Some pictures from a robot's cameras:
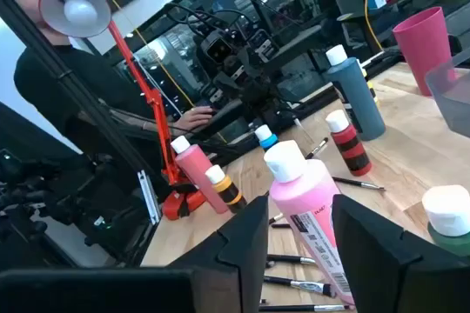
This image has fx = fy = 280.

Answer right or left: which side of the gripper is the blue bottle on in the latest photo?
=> right
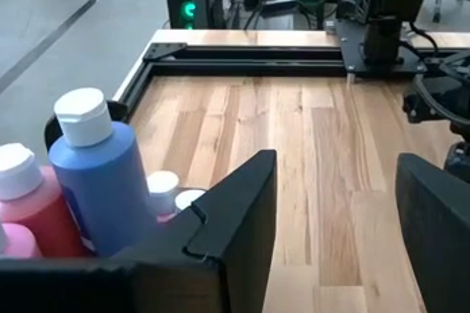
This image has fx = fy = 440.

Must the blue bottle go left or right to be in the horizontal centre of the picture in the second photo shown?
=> right
